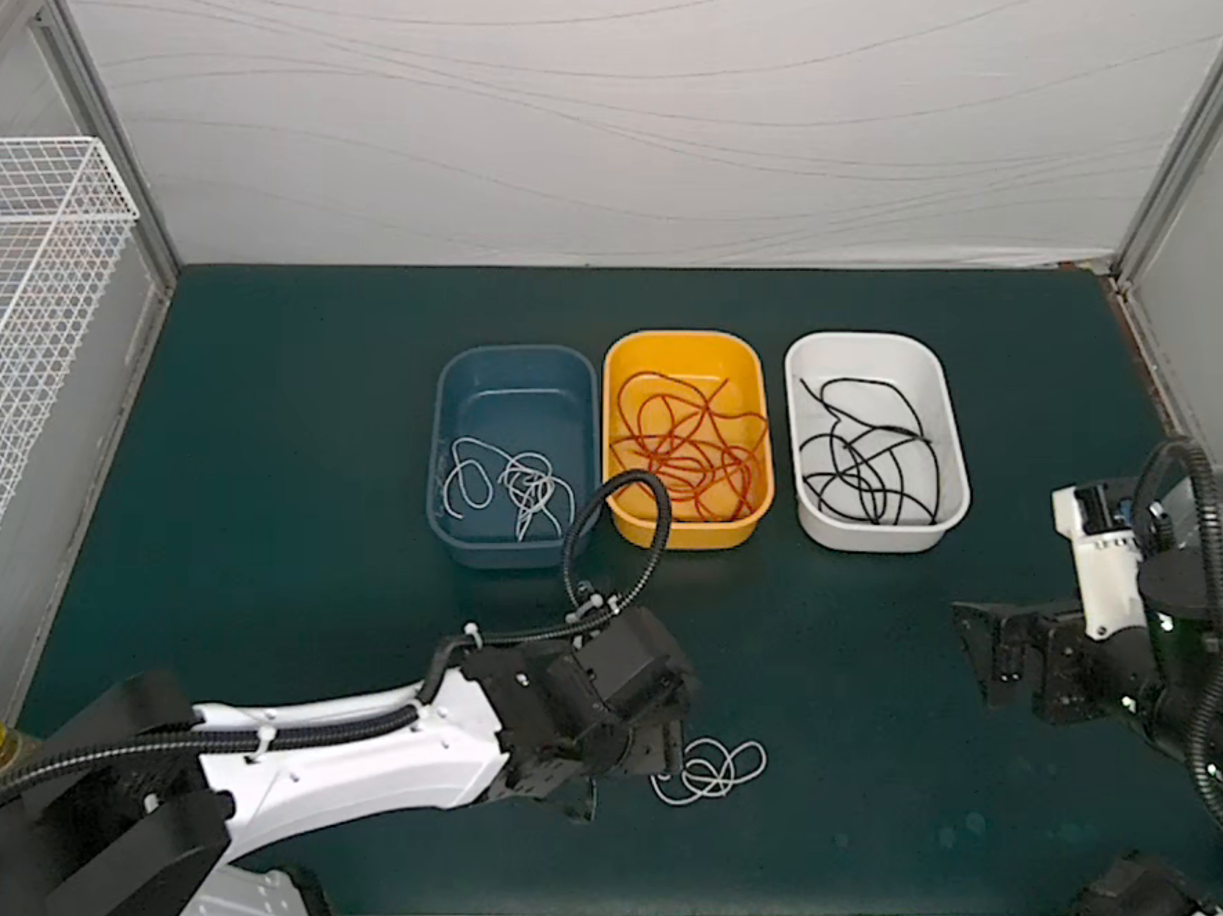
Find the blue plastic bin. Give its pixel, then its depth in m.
(517, 431), 1.082 m
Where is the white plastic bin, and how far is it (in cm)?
(880, 463), 104.8 cm
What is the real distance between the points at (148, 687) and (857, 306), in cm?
94.1
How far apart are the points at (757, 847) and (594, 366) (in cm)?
47.6
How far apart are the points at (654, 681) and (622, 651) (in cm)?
3.0
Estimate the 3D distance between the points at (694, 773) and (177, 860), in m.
0.521
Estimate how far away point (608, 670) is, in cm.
65.2
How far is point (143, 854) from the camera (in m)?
0.424
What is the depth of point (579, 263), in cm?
128.0
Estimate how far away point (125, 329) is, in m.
1.191
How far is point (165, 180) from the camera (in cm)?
115.1
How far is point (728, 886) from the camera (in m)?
0.804
